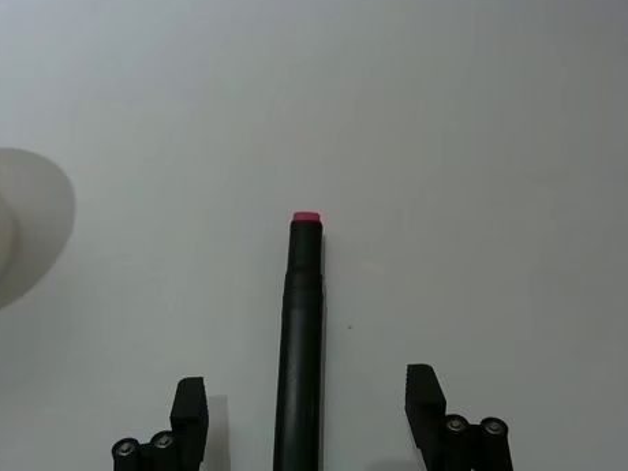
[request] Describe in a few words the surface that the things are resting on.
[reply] A plain, pale, smooth surface
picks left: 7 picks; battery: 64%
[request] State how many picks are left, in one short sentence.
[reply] There are 7 picks left.
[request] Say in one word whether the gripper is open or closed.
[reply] Open
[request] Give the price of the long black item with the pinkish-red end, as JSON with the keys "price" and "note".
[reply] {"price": null, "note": "The price can't be told from the photo."}
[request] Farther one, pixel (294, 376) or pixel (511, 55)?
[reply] pixel (511, 55)
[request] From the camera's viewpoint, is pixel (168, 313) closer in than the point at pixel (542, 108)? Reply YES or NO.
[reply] YES
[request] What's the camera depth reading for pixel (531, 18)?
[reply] 34.1 cm
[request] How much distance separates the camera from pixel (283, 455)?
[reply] 20.3 cm
